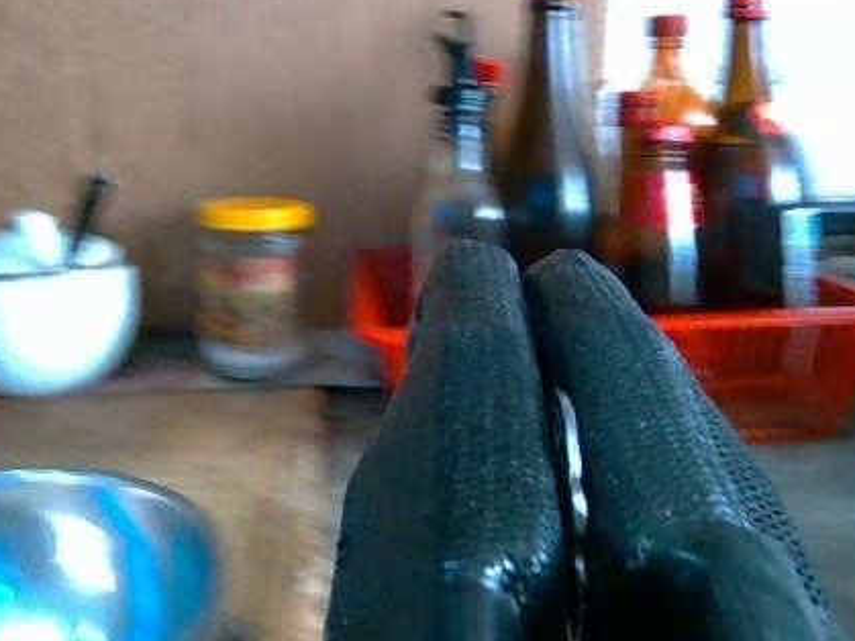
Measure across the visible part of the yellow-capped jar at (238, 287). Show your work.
Actual size ≈ 6.7 cm
Endpoints: (198, 287), (300, 287)
Size in pixels = 300 − 198 = 102 px
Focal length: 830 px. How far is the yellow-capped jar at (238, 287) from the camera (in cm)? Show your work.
Depth = focal length × actual size / size in pixels = 830 × 6.7 / 102 = 54.5 cm
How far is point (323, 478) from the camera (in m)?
0.430
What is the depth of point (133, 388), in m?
0.542
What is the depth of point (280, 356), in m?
0.557
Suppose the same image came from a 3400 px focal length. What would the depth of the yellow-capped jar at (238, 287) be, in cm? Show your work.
Depth = focal length × actual size / size in pixels = 3400 × 6.7 / 102 = 223.3 cm
